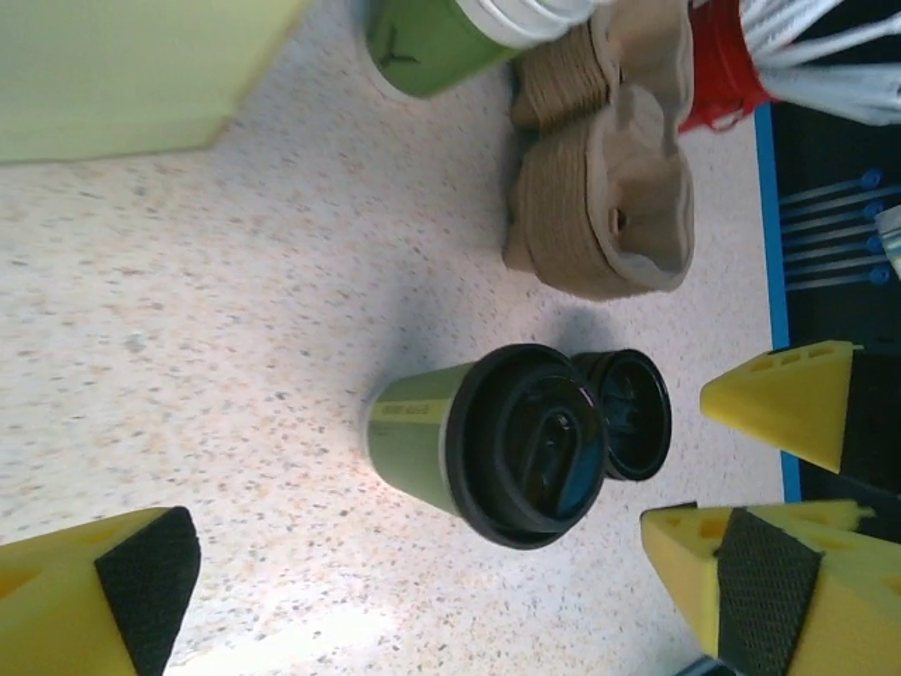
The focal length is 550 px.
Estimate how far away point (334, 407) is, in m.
0.303
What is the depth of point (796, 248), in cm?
67.6
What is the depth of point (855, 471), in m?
0.228
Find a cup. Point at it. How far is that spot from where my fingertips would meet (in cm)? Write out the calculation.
Where the fingertips would meet: at (457, 538), depth: about 9.3 cm
Cup: at (627, 380), depth: about 39.3 cm
Forward = object depth - fingertip depth = 39.3 - 9.3 = 30.0 cm
Right of the fingertips: about 12.5 cm
Down from the fingertips: about -0.3 cm
Total distance = sqrt(forward^2 + right^2 + down^2) = sqrt(30.0^2 + 12.5^2 + (-0.3)^2) = 32.5 cm
